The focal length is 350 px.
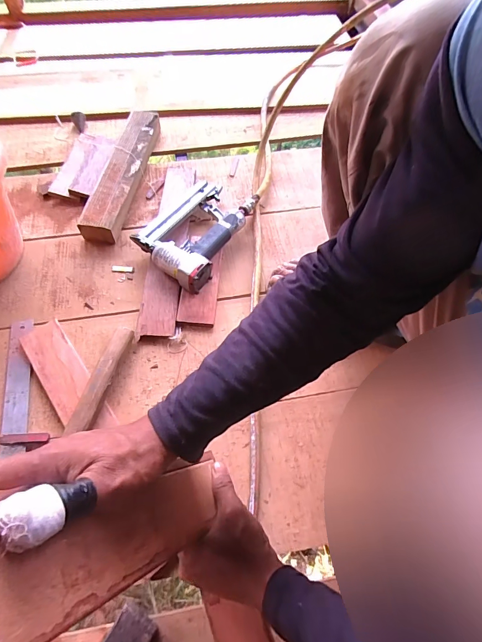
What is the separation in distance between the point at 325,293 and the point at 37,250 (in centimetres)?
61.1

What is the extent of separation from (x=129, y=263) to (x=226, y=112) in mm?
513

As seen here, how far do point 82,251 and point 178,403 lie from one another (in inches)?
19.90

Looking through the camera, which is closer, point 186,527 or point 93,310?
point 186,527

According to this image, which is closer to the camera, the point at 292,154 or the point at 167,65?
the point at 292,154

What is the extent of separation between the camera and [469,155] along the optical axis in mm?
200

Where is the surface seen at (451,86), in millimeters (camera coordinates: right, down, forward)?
(117, -132, 193)

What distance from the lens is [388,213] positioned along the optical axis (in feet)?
0.83

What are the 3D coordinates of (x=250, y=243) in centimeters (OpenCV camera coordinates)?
(1.8, -16.1, 70.6)

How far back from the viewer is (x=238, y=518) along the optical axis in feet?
1.22

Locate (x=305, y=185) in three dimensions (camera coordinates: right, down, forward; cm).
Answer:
(14.8, -31.5, 79.3)

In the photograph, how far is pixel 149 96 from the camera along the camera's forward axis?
3.606 feet

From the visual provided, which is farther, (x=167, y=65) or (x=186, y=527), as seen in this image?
(x=167, y=65)

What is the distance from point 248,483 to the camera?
1.661 feet

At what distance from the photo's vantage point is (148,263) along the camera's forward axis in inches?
26.48

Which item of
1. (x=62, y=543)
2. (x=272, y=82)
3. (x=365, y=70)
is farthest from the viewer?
(x=272, y=82)

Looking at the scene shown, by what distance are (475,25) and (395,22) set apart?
82mm

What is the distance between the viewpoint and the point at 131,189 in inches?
28.61

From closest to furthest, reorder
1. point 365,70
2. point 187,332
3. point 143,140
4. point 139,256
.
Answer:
1. point 365,70
2. point 187,332
3. point 139,256
4. point 143,140

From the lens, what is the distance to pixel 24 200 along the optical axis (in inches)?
29.09

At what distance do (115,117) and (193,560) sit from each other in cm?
94.9

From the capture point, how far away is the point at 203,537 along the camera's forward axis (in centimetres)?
35.7

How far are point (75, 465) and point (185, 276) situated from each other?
388mm
